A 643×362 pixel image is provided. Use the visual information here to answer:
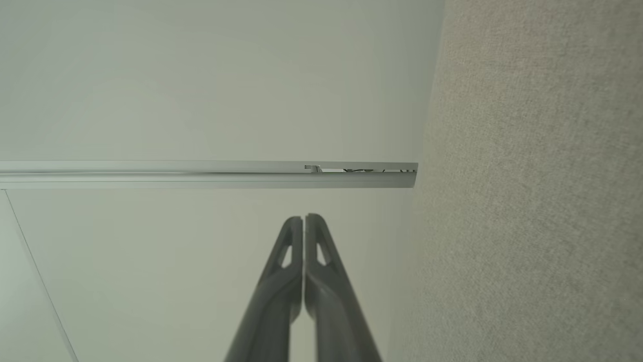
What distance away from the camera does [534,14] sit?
0.682 ft

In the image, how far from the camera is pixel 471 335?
0.828ft

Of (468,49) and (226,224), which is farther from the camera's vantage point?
(226,224)

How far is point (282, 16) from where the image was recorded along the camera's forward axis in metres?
0.61

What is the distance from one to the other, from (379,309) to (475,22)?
31.59 inches

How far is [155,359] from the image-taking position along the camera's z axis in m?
0.95

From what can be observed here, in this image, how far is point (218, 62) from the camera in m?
0.64

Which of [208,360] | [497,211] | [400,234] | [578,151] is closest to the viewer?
[578,151]

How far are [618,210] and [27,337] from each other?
1356mm

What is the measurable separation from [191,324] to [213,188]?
45.2 centimetres

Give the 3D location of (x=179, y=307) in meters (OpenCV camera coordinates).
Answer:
(-0.411, 0.365, 0.875)

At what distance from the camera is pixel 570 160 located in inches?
6.83

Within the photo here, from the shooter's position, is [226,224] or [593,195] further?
[226,224]

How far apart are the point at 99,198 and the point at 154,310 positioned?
36.8 cm

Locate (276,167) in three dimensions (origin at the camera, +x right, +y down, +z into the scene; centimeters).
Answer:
(-10.4, -3.1, 73.0)

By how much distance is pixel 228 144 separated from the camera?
705 mm

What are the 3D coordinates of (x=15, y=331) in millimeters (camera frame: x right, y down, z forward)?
(-938, 463, 863)

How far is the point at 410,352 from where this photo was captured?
38.8cm

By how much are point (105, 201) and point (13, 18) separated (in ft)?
1.36

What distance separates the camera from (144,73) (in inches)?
25.12

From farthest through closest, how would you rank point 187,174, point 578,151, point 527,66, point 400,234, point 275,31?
1. point 400,234
2. point 187,174
3. point 275,31
4. point 527,66
5. point 578,151

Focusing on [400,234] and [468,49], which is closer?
[468,49]

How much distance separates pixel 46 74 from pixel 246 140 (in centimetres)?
43.7
